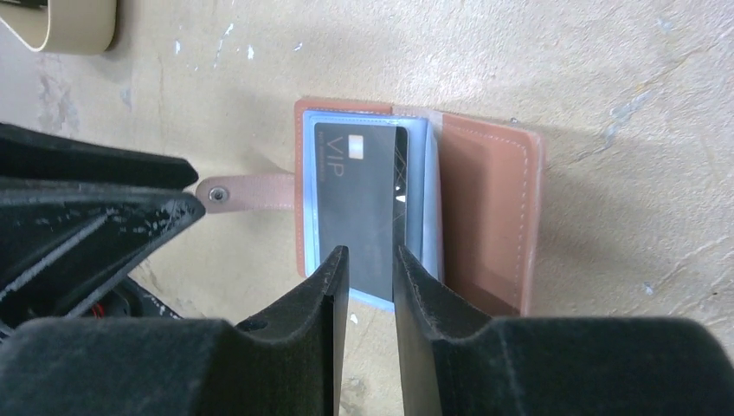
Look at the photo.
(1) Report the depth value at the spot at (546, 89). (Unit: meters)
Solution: 0.139 meters or so.
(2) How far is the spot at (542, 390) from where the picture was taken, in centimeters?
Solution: 3.0 centimeters, roughly.
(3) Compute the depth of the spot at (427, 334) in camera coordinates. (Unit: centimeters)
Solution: Looks like 6.3 centimeters.
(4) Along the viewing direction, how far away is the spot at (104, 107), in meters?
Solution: Somewhere near 0.320 meters.
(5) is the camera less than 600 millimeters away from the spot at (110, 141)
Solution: Yes.
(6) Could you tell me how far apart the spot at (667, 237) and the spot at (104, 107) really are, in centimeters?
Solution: About 39.8 centimeters apart.
